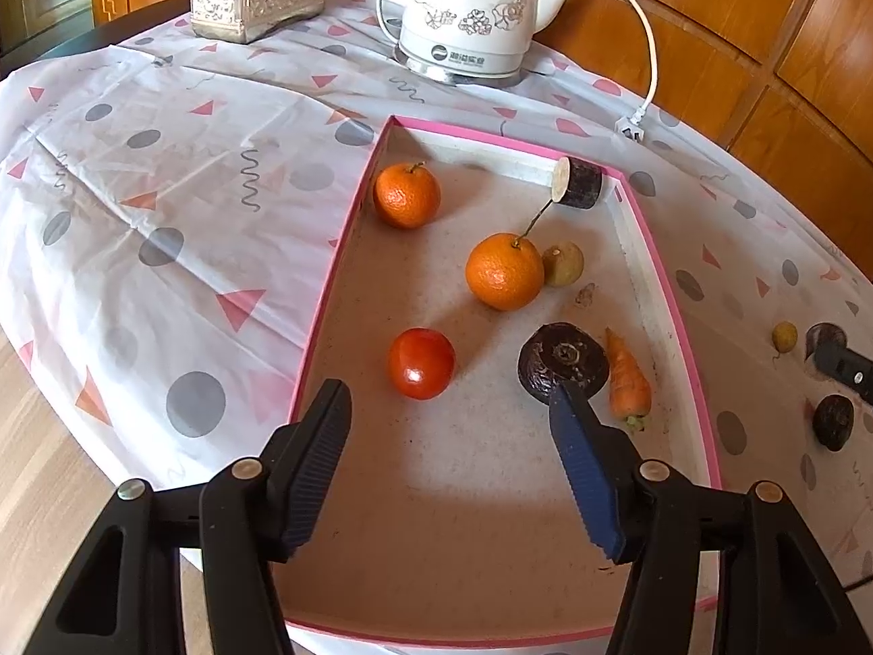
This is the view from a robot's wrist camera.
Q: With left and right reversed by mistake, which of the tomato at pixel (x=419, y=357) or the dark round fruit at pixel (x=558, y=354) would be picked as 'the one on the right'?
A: The tomato
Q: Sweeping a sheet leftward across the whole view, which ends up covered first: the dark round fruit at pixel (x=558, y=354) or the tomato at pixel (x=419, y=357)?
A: The dark round fruit
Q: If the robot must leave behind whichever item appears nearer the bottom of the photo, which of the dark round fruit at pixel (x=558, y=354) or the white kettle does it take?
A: The white kettle
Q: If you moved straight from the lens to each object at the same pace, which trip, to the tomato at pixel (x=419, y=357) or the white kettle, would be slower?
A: The white kettle
